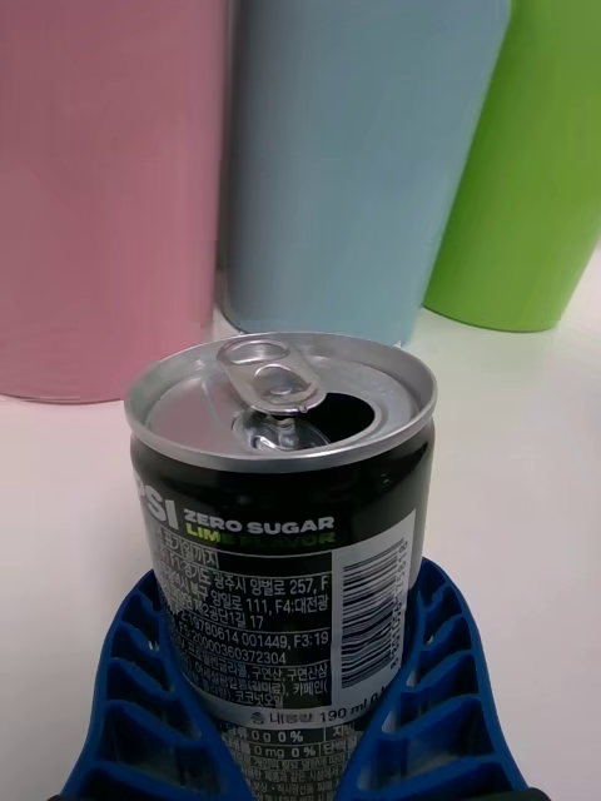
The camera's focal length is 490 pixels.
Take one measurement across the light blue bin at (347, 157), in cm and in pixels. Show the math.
True size ≈ 13.8 cm
Edge pixels: (230, 159), (460, 172)
Size in the image = sqrt((460 - 230)^2 + (172 - 159)^2) = 230 px
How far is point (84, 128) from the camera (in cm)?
19.2
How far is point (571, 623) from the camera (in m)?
0.186
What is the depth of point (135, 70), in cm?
19.0
